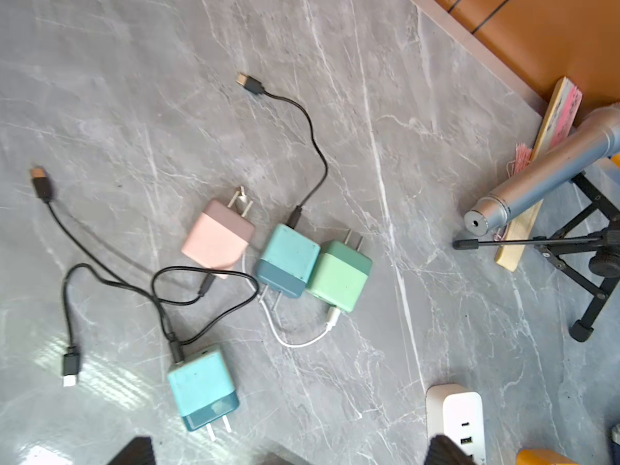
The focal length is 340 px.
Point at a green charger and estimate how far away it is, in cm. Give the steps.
Pixel: (339, 274)
Edges: (317, 258), (366, 279)
Size in pixels = sqrt((366 - 317)^2 + (279 - 258)^2) = 53 px
Actual size: about 4.5 cm
Depth = focal length * actual size / size in pixels = 340 * 4.5 / 53 = 28.9 cm
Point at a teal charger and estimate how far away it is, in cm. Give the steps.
Pixel: (285, 266)
Edges: (274, 288), (302, 235)
Size in pixels = sqrt((302 - 274)^2 + (288 - 235)^2) = 60 px
Actual size: about 4.5 cm
Depth = focal length * actual size / size in pixels = 340 * 4.5 / 60 = 25.5 cm
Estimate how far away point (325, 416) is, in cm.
29.6
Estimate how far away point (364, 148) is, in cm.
32.3
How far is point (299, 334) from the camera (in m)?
0.296
